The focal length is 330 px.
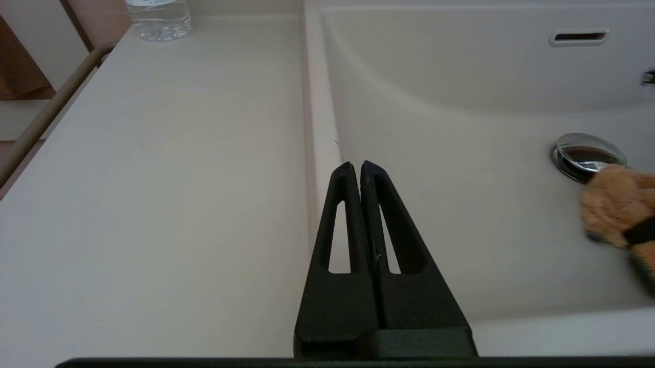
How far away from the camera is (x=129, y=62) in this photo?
1.257 ft

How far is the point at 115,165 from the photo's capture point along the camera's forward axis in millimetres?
281

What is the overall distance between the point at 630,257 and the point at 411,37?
0.994ft

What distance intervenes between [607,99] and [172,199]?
19.66 inches

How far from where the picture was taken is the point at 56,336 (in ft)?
0.636

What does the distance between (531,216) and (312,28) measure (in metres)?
0.285

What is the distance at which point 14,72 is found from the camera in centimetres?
51.5

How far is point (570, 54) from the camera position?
377mm

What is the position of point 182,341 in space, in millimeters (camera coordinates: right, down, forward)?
(-85, 90, 193)

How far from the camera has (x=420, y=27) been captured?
14.05 inches

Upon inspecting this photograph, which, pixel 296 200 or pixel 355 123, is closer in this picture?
pixel 296 200

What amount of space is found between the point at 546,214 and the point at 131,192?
0.383 meters

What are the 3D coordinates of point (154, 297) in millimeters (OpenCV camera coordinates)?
(-111, 69, 210)

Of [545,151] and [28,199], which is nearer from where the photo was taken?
[28,199]

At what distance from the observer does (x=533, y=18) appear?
1.160 ft

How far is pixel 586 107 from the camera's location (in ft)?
1.342
